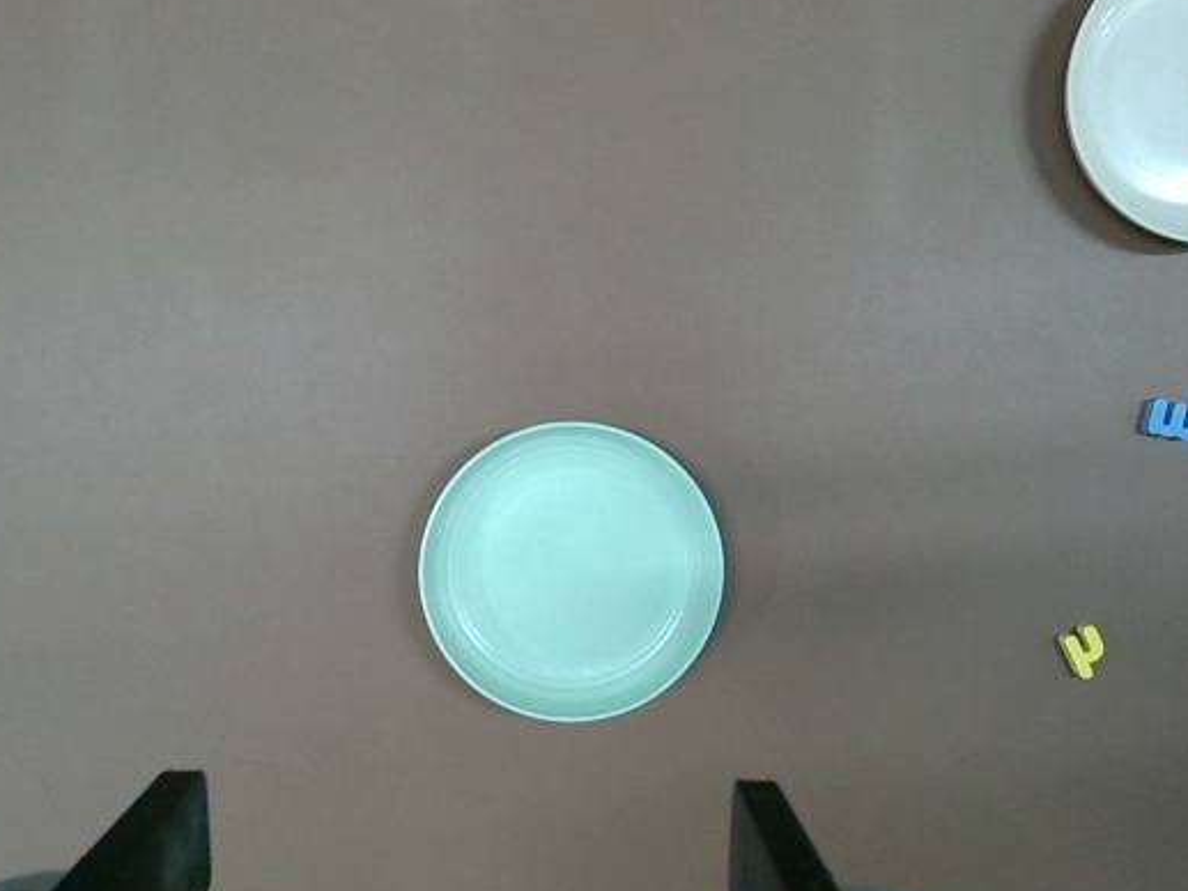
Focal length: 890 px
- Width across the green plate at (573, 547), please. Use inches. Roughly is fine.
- 8 inches
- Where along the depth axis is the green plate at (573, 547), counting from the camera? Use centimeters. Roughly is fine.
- 61 centimeters
